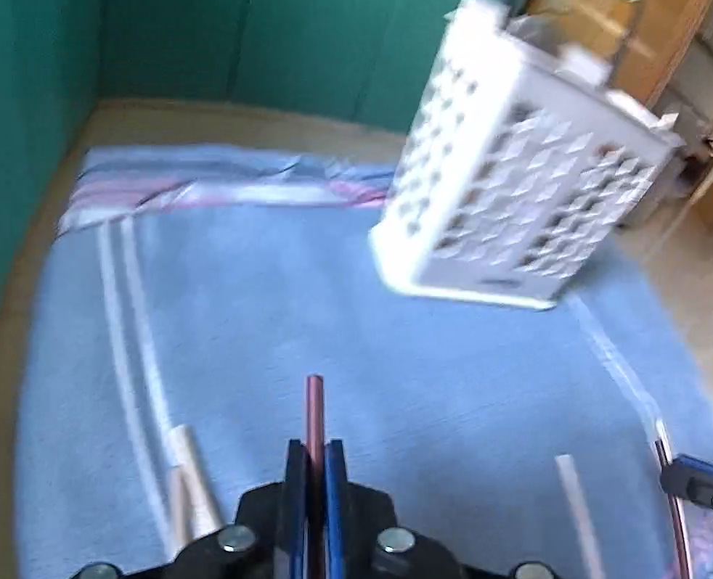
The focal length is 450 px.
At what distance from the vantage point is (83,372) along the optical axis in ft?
0.561

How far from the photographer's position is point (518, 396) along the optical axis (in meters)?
0.246

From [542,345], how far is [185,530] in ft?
0.796

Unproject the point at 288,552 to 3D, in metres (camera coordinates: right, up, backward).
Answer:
(-0.012, -0.048, -0.072)

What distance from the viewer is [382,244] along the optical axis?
294 millimetres

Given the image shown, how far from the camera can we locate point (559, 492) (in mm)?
211

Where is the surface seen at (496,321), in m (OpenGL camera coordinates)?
(0.092, -0.019, -0.282)

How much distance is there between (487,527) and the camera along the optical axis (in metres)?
0.185

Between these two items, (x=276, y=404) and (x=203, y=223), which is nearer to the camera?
(x=276, y=404)

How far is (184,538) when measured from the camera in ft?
0.460

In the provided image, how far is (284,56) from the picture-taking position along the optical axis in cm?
126.1

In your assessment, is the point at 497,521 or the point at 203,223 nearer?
the point at 497,521

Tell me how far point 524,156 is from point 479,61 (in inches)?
2.37

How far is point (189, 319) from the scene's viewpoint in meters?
0.208

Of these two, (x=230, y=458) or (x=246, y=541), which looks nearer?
(x=246, y=541)

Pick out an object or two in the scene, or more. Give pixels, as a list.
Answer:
- dark red chopstick (315, 416)

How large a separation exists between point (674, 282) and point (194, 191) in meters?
2.242

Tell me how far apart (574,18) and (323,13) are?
2.498 feet
